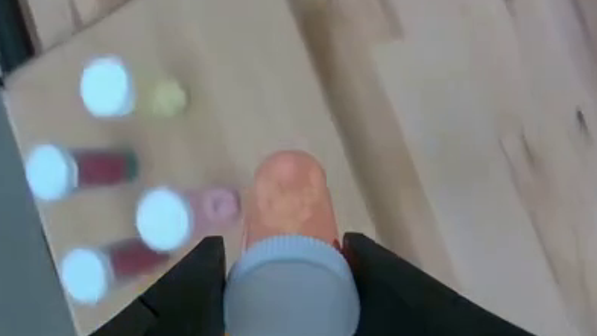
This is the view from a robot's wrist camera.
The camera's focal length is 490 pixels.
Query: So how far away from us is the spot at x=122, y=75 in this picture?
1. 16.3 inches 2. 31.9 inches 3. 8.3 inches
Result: 3
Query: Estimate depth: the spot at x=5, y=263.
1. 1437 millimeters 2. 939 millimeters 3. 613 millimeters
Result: 1
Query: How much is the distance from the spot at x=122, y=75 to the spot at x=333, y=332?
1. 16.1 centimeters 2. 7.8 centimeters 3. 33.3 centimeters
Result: 1
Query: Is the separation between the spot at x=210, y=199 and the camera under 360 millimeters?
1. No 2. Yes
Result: 2
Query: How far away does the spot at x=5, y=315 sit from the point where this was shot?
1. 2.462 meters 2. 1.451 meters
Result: 2
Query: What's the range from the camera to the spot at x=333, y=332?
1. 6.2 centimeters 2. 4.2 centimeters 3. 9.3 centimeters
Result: 3
